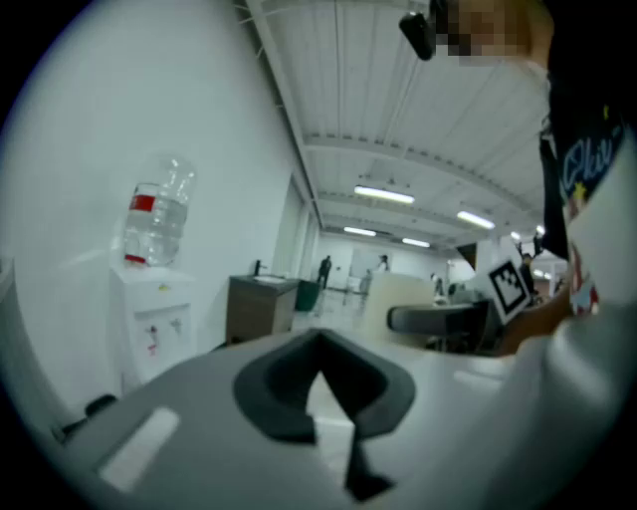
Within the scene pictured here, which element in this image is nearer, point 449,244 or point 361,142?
point 361,142

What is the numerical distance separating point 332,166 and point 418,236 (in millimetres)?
3375

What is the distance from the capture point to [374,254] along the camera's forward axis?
12.856 ft

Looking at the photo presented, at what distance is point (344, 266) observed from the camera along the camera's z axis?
14.249 ft

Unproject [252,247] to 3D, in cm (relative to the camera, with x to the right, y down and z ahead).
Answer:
(-70.6, -7.4, 150.5)

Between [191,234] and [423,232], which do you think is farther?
[423,232]

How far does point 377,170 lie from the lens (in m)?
2.436

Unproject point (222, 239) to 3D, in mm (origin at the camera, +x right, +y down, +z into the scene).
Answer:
(-759, -118, 1057)

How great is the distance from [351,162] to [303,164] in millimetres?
915

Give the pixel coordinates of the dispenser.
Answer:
[148,320]

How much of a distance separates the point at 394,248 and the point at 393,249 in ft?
0.147

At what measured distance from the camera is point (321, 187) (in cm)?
339.6

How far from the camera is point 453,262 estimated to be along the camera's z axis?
12.799 ft

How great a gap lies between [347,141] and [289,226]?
1864 mm

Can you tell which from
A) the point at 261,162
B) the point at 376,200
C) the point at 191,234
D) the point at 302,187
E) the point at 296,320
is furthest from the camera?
the point at 376,200

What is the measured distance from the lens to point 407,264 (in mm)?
4107

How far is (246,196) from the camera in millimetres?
1254

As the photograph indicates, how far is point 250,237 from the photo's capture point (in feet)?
4.720
